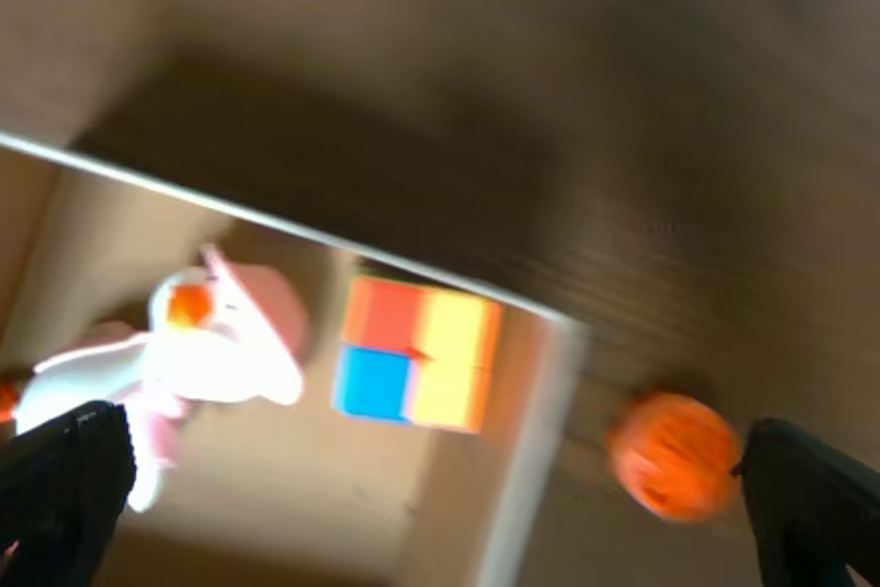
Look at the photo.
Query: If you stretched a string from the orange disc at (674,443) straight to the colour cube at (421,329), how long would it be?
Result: Around 13.6 cm.
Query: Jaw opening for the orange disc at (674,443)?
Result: Close to 5.9 cm.
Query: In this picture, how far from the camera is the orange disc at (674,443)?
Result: About 28.6 cm.
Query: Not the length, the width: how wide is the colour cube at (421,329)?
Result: I'd estimate 5.4 cm.
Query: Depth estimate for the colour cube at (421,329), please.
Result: I'd estimate 23.5 cm.
